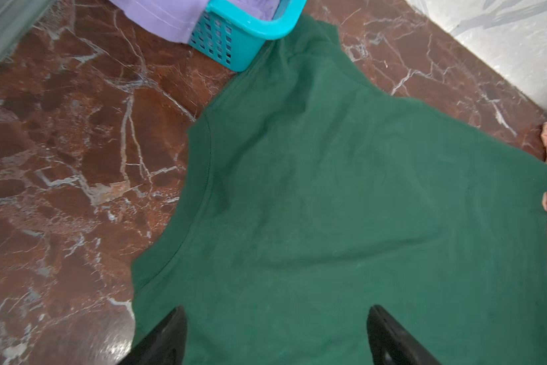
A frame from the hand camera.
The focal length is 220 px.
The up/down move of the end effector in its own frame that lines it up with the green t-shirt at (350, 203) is 5.9 centimetres down.
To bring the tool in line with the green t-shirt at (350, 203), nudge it right.
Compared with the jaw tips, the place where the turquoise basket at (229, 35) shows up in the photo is higher.
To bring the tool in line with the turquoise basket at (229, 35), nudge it left.
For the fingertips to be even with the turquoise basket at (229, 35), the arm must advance 19.3 centimetres.
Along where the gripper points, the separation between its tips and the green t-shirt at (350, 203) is 20.2 centimetres.
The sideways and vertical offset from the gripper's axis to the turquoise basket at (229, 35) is 4.3 centimetres to the left and 11.8 centimetres up.
